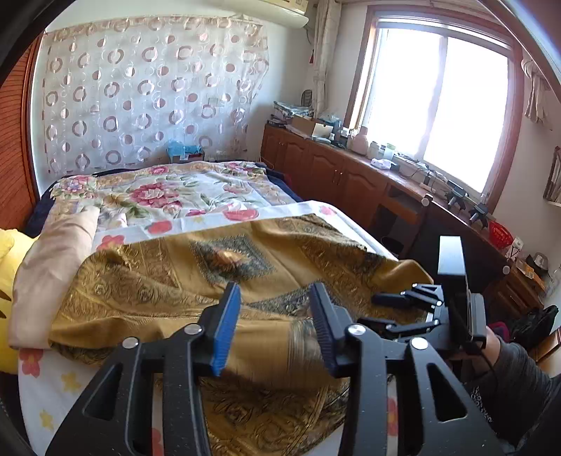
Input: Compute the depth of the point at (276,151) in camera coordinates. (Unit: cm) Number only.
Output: 209
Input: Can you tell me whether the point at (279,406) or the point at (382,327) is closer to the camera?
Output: point at (279,406)
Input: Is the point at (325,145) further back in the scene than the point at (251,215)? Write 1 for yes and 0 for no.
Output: 1
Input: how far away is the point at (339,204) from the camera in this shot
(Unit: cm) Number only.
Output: 163
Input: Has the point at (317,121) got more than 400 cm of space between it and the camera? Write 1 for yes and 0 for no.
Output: 0
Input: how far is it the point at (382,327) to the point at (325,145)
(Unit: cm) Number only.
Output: 169
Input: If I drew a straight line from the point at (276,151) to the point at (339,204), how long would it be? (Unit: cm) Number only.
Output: 91
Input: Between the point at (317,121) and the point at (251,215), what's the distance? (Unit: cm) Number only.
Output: 173
